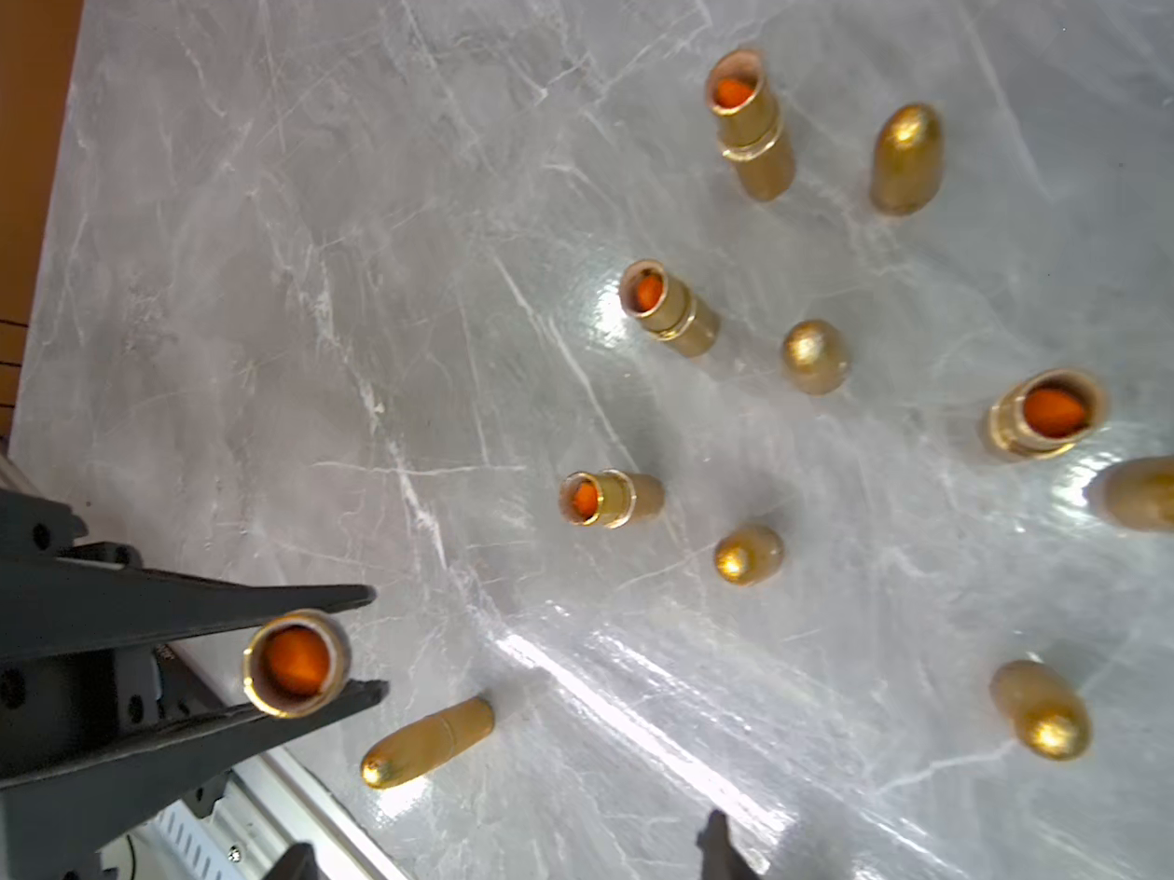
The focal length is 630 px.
Any idea how wide the gold bullet-shaped cap at <912, 142> is? No need to be exact. Answer: 20 mm
Can you estimate how long the gold bullet-shaped cap at <912, 142> is? No need to be exact. Answer: 34 mm
